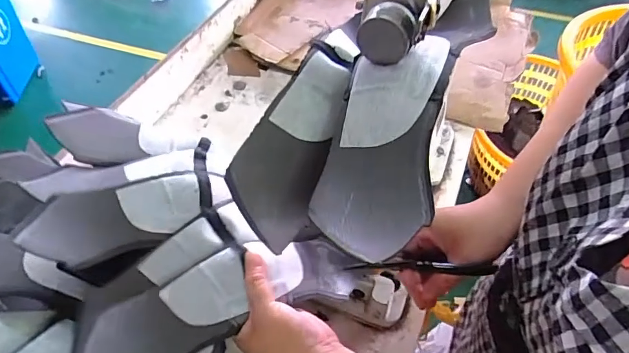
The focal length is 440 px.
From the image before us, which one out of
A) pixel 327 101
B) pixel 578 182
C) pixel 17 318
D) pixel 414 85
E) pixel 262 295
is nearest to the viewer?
pixel 578 182

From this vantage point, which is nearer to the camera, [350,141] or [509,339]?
[350,141]

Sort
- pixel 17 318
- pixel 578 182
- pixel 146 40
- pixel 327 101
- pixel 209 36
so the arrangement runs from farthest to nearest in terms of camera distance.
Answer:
pixel 146 40, pixel 209 36, pixel 17 318, pixel 327 101, pixel 578 182

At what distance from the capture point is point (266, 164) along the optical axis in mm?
327

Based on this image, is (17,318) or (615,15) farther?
(615,15)

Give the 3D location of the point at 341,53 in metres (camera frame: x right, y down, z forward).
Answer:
(0.022, -0.105, 0.369)

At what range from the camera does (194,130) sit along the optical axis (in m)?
0.761

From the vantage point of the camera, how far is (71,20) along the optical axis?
6.763ft

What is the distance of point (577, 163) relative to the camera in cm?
27.2

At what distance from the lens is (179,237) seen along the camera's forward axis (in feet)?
1.408

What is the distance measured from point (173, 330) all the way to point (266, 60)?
0.597m

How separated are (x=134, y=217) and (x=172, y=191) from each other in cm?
4.4

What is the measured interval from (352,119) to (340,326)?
1.114 ft

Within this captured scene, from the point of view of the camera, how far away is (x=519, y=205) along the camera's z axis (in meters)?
0.404

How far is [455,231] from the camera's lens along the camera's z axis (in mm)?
410

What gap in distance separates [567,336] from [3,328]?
19.08 inches

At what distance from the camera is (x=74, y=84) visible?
74.54 inches

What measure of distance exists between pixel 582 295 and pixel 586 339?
22 millimetres

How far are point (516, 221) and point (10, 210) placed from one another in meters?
0.542

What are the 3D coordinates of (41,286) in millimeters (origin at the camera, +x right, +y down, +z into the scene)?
(-278, 112, 444)

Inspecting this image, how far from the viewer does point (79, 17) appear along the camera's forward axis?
6.808ft

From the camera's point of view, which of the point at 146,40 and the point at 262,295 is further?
the point at 146,40

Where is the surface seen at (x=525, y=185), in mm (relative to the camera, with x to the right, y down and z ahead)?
(199, 8, 410)
